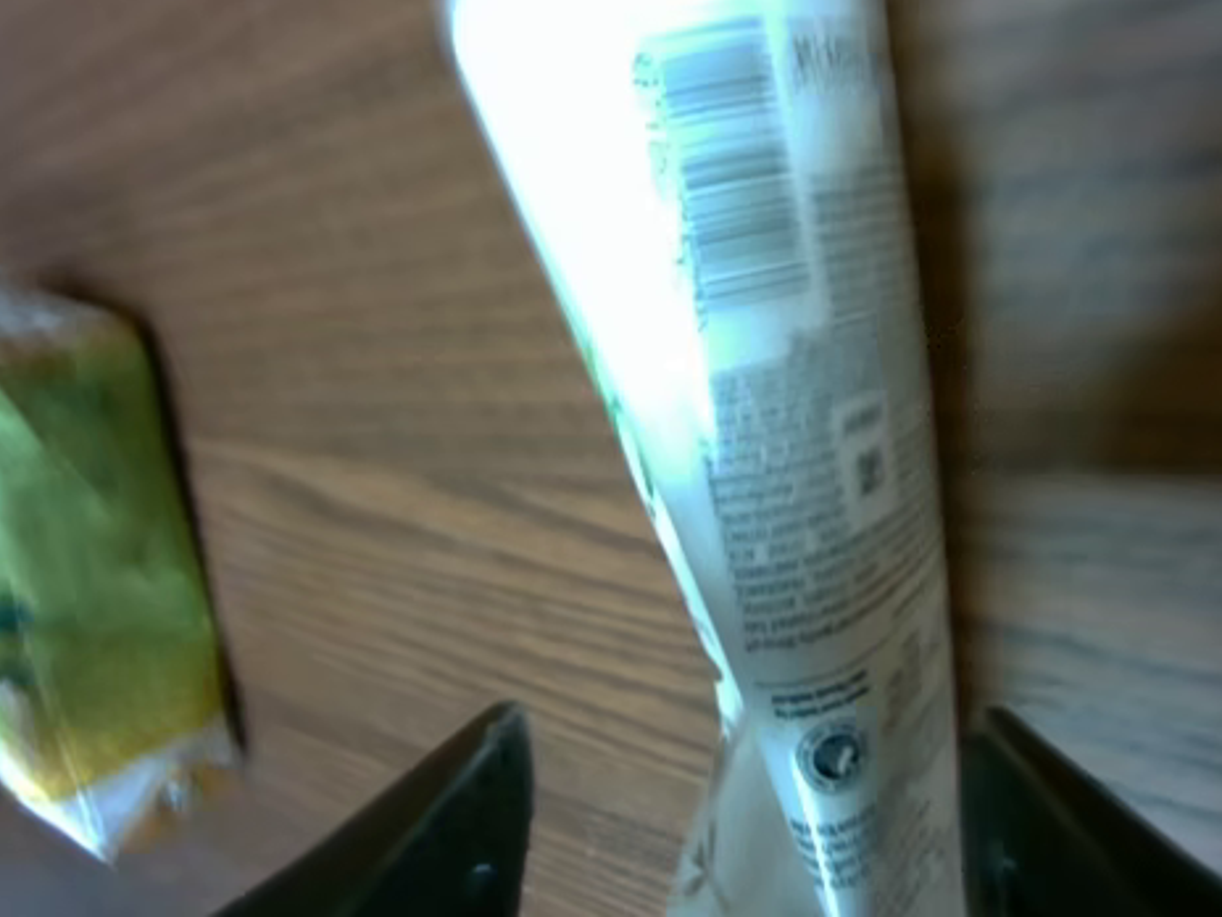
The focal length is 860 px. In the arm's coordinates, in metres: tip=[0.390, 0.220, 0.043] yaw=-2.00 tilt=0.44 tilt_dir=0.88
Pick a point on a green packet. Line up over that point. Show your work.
Green packet: at (61, 639)
Going straight down, the gripper lands at: (866, 574)
Error right in the picture ~ -0.182 m
Error up in the picture ~ -0.043 m
Picture right, in the arm's axes = (cos(yaw), sin(yaw)) = (cos(-2.00), sin(-2.00)) = (-0.416, -0.909)
Picture up, in the arm's axes = (-sin(yaw), cos(yaw)) = (0.909, -0.416)
Move = error right * picture right + error up * picture up = -0.182 * (-0.416, -0.909) + (-0.043) * (0.909, -0.416) = (0.037, 0.183) m
Target = tip + move = (0.390, 0.220) + (0.037, 0.183) = (0.427, 0.403) m
Length of the move = sqrt(0.037**2 + 0.183**2) = 0.187 m
Lined up before the move (within 0.02 m)? 0.187 >= 0.02, so no
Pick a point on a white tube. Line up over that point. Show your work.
White tube: at (678, 85)
Going straight down, the gripper lands at: (866, 574)
Error right in the picture ~ -0.006 m
Error up in the picture ~ 0.069 m
Picture right, in the arm's axes = (cos(yaw), sin(yaw)) = (cos(-2.00), sin(-2.00)) = (-0.416, -0.909)
Picture up, in the arm's axes = (-sin(yaw), cos(yaw)) = (0.909, -0.416)
Move = error right * picture right + error up * picture up = -0.006 * (-0.416, -0.909) + 0.069 * (0.909, -0.416) = (0.065, -0.023) m
Target = tip + move = (0.390, 0.220) + (0.065, -0.023) = (0.455, 0.197) m
Length of the move = sqrt(0.065**2 + (-0.023)**2) = 0.069 m
Lined up before the move (within 0.02 m)? 0.069 >= 0.02, so no
